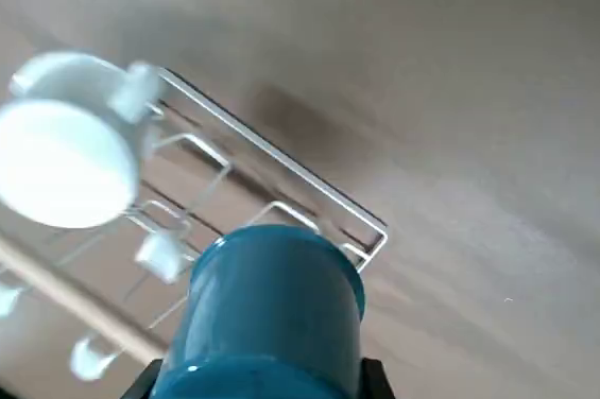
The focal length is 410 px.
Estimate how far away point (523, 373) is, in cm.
33.7
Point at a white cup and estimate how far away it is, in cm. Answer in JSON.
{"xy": [57, 154], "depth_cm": 17.6}
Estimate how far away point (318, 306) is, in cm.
13.3
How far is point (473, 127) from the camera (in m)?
0.27
